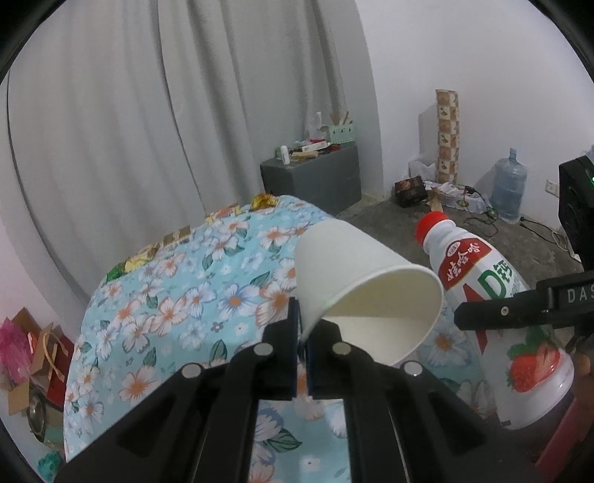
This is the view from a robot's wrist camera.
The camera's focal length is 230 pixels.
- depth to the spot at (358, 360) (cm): 6.9
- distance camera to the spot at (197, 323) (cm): 24.4
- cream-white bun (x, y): Cream-white bun not visible.
